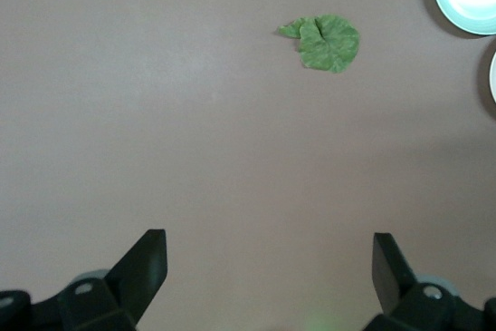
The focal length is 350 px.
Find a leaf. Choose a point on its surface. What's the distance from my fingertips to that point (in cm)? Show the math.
Where the fingertips would meet: at (270, 250), depth ≈ 16.4 cm
Leaf: at (329, 44), depth ≈ 64.4 cm
Ahead = object depth - fingertip depth = 64.4 - 16.4 = 48.0 cm
Right of the fingertips ≈ 7.7 cm
Down from the fingertips ≈ -19.5 cm
Total distance = √(ahead² + right² + down²) = √(48.0² + 7.7² + (-19.5)²) = 52.4 cm
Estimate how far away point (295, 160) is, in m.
0.676
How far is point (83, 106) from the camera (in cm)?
66.8
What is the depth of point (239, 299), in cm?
70.8
